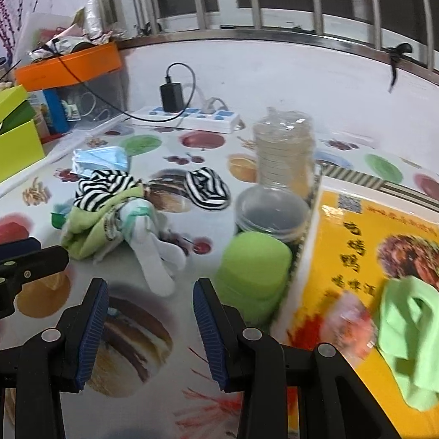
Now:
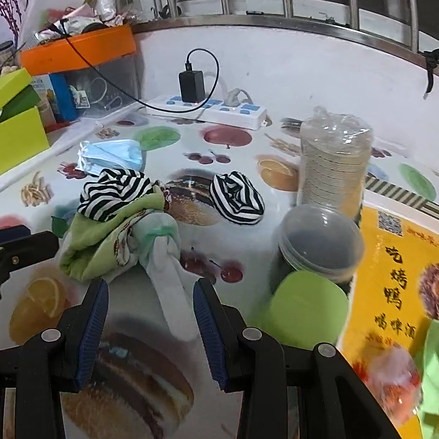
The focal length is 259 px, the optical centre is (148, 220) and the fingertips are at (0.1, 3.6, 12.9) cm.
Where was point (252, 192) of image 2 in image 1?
[218, 182]
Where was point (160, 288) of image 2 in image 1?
[142, 257]
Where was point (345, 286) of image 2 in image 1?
[294, 246]
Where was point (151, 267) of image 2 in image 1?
[133, 241]
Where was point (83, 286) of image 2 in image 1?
[80, 265]
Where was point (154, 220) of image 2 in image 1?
[135, 204]
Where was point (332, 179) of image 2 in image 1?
[277, 163]
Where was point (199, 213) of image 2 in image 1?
[175, 203]
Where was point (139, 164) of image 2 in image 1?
[125, 166]
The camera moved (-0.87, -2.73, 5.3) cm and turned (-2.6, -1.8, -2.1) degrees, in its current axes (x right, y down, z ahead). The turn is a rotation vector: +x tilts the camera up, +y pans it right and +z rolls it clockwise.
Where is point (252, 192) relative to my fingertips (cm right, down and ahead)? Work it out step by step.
In image 1: (218, 182)
Lens distortion: too large to triangulate
Depth ≈ 24.4 cm
Right of the camera ≈ 10.5 cm
Down from the camera ≈ -2.9 cm
Offset = (right, down, depth) − fingertips = (10.5, -2.9, 24.4) − (0.1, 3.6, 12.9) = (10.4, -6.5, 11.5) cm
Between the fingers? no
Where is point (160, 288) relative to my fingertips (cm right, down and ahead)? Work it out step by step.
In image 1: (142, 257)
Lens distortion: small
Corrected for the turn = (142, 257) rotated by (2.6, 1.8, 2.1) degrees = (149, 245)
Shift in y = 245 − 288 = -43 px
Pixels from centre = 245 − 220 = 25 px
Depth = (focal length × move down − pixels from centre × move ahead) ÷ shift = (259 × (-2.73) − 25 × 5.3) ÷ (-43) = (-707.07 − 132.5) ÷ (-43) = -839.57 ÷ (-43) = 19.5 cm
Right of the camera = (x − centre x) × depth ÷ focal length = (160 − 148) × 19.5 ÷ 259 = 0.9 cm
Down from the camera = (y − centre y) × depth ÷ focal length = (288 − 220) × 19.5 ÷ 259 = 5.1 cm
Offset = (right, down, depth) − fingertips = (0.9, 5.1, 19.5) − (0.1, 3.6, 12.9) = (0.8, 1.5, 6.6) cm
Between the fingers? no
